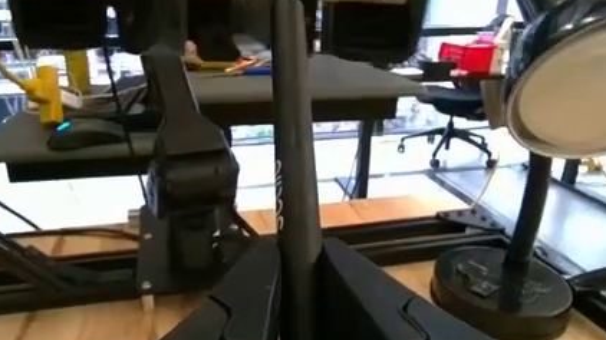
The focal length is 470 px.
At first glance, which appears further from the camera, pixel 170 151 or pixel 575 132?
pixel 170 151

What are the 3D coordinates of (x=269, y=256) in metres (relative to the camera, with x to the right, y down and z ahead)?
(-0.007, 0.017, 0.092)

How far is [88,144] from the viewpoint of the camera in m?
0.72

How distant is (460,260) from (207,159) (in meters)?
0.29

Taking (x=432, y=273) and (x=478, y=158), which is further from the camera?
(x=478, y=158)

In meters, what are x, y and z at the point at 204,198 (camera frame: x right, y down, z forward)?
(-0.097, 0.028, 0.446)

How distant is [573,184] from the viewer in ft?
10.16

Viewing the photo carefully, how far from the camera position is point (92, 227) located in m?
0.60

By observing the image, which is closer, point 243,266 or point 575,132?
point 243,266

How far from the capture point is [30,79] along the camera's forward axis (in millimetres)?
761

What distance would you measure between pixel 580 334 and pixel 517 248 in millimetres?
91

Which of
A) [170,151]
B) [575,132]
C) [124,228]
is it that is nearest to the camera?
[575,132]

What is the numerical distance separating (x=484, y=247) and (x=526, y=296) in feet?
0.30

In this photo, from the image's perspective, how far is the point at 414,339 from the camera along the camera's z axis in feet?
0.20

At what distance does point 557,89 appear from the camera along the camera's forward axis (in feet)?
1.01

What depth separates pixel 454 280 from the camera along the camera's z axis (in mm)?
474

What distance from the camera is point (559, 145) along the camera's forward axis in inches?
13.17

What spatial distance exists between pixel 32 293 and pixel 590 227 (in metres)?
2.72

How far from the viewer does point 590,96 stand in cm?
30.9

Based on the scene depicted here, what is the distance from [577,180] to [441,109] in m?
0.97

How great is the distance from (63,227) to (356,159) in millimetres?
2237

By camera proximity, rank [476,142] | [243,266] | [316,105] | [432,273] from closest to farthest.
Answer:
1. [243,266]
2. [432,273]
3. [316,105]
4. [476,142]

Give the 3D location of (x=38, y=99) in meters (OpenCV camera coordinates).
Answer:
(-0.472, -0.125, 0.779)
